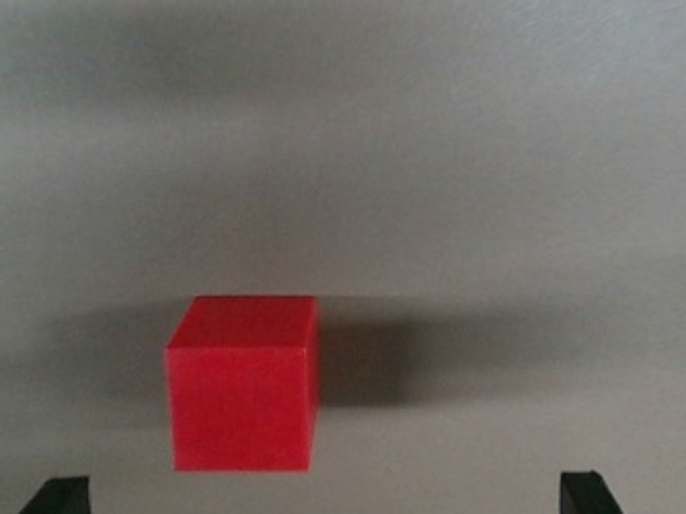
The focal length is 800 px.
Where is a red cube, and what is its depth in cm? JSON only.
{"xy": [243, 350], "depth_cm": 19.9}
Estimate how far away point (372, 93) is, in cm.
21.4
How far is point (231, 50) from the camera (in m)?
0.210
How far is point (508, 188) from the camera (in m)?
0.220
